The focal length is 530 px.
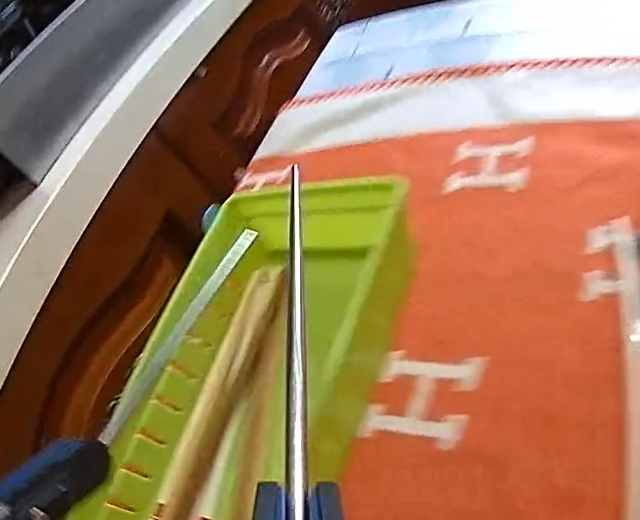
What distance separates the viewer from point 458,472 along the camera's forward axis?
19.7 cm

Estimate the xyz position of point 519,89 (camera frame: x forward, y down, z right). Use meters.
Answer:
(0.332, -0.121, 0.135)

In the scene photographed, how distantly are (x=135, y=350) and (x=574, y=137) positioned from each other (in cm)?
38.1

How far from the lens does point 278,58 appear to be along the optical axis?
638mm

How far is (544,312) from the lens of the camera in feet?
0.738

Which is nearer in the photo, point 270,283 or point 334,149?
point 270,283

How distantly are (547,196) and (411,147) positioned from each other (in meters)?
0.106

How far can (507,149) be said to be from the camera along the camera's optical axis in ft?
0.987

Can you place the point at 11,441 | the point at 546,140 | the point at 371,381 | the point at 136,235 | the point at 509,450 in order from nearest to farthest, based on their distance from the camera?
1. the point at 509,450
2. the point at 371,381
3. the point at 546,140
4. the point at 11,441
5. the point at 136,235

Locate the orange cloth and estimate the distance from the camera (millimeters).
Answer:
[550,283], 232 millimeters

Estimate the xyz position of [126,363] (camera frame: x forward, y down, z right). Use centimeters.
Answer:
(42.7, 8.6, -16.8)

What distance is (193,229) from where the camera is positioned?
1.662ft

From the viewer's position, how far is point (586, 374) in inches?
7.76

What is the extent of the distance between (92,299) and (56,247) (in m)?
0.064

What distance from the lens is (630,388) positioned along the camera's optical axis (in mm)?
182

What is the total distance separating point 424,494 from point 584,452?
0.225 ft

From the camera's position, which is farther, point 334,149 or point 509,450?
point 334,149

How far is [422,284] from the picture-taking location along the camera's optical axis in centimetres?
26.8
